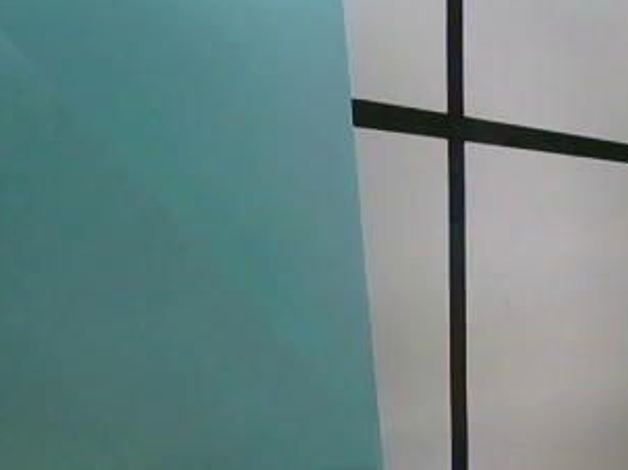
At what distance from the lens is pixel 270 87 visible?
4.21 inches

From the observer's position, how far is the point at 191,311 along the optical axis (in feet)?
0.325

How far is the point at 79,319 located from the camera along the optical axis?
91mm

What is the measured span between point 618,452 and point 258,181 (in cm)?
10.1

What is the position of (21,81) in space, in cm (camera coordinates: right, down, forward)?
(-2.9, -1.5, 8.8)

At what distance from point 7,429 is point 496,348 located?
0.255ft

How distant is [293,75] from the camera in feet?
0.358

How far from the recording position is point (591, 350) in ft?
0.503

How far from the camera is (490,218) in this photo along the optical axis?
0.439ft

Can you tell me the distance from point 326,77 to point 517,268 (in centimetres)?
5.0

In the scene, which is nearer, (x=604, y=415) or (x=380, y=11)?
(x=380, y=11)

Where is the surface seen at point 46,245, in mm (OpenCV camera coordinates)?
(-27, 1, 89)

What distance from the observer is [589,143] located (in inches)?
6.06

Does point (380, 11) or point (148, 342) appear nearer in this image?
point (148, 342)

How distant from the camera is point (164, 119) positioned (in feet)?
0.320

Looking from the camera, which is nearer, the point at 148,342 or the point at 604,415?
the point at 148,342
